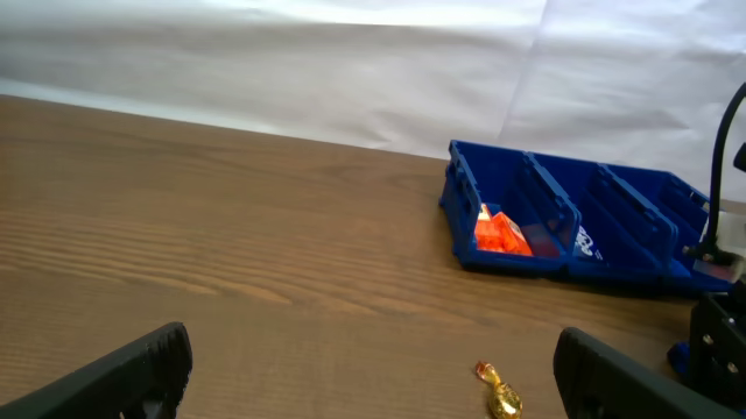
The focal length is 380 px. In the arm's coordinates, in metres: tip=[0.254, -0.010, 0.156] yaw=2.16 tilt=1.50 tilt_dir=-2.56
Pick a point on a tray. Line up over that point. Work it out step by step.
Tray: at (466, 221)
Spot straight below the gripper: below the picture
Error right in the picture: about 0.103 m
Error up in the picture: about 0.262 m
Picture right, in the arm's axes = (cos(yaw), sin(yaw)) = (cos(2.16), sin(2.16)) = (-0.556, 0.831)
Picture up, in the arm's axes = (-sin(yaw), cos(yaw)) = (-0.831, -0.556)
Move = error right * picture right + error up * picture up = 0.103 * (-0.556, 0.831) + 0.262 * (-0.831, -0.556) = (-0.275, -0.060) m
New position = tip + move = (0.254, -0.010) + (-0.275, -0.060) = (-0.021, -0.070) m
Length of the move = sqrt((-0.275)^2 + (-0.060)^2) = 0.281 m
Lined up before moving (within 0.02 m)? 0.281 >= 0.02, so no
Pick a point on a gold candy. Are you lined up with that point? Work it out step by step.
Gold candy: at (500, 390)
Spot straight below the gripper: below the picture
Error right in the picture: about 0.113 m
Error up in the picture: about 0.105 m
Picture right, in the arm's axes = (cos(yaw), sin(yaw)) = (cos(2.16), sin(2.16)) = (-0.556, 0.831)
Picture up, in the arm's axes = (-sin(yaw), cos(yaw)) = (-0.831, -0.556)
Move = error right * picture right + error up * picture up = 0.113 * (-0.556, 0.831) + 0.105 * (-0.831, -0.556) = (-0.150, 0.036) m
New position = tip + move = (0.254, -0.010) + (-0.150, 0.036) = (0.104, 0.026) m
Length of the move = sqrt((-0.150)^2 + 0.036^2) = 0.154 m
Lined up (within 0.02 m)? 0.154 >= 0.02, so no
